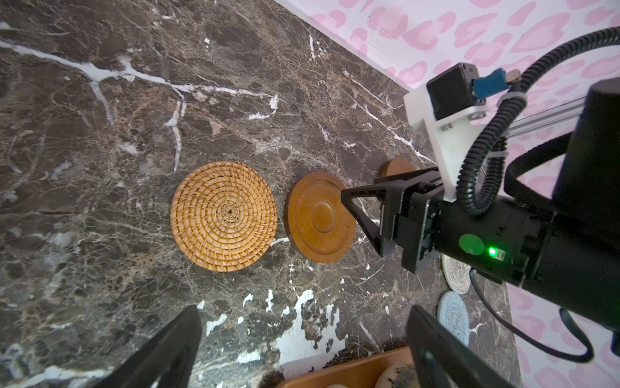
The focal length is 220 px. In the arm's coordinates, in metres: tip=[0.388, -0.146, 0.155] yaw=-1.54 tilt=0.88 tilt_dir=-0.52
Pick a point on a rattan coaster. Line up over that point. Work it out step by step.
Rattan coaster: at (223, 217)
Going straight down, the gripper lands at: (220, 283)
Gap right in the image: about -0.003 m
Gap up in the image: about 0.060 m
Image right, in the arm's axes = (cos(yaw), sin(yaw)) = (cos(-1.54), sin(-1.54)) = (0.031, -1.000)
Image up, in the arm's axes = (-sin(yaw), cos(yaw)) = (1.000, 0.031)
Move = gap right * image right + gap up * image up = -0.003 * (0.031, -1.000) + 0.060 * (1.000, 0.031) = (0.060, 0.005) m
Target = tip + move = (0.388, -0.146) + (0.060, 0.005) = (0.448, -0.141) m
Distance to move = sqrt(0.060^2 + 0.005^2) = 0.060 m
Lined up before moving (within 0.02 m)? 0.060 >= 0.02, so no
